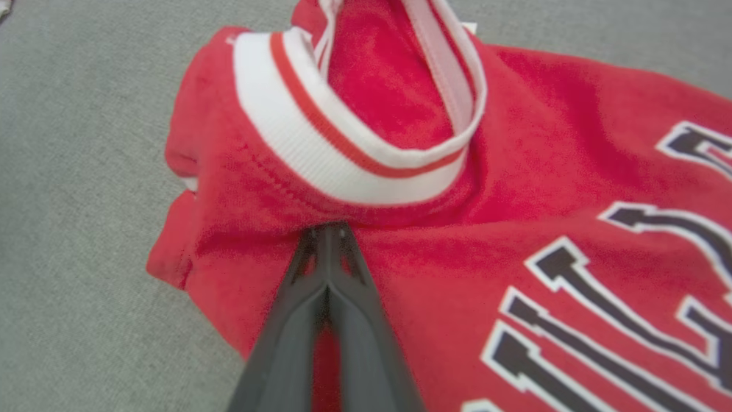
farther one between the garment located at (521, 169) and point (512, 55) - Point (512, 55)
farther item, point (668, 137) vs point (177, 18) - Point (177, 18)
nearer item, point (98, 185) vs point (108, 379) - Point (108, 379)
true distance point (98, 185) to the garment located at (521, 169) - 7.7 in
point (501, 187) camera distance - 4.9 in
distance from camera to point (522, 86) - 5.5 in
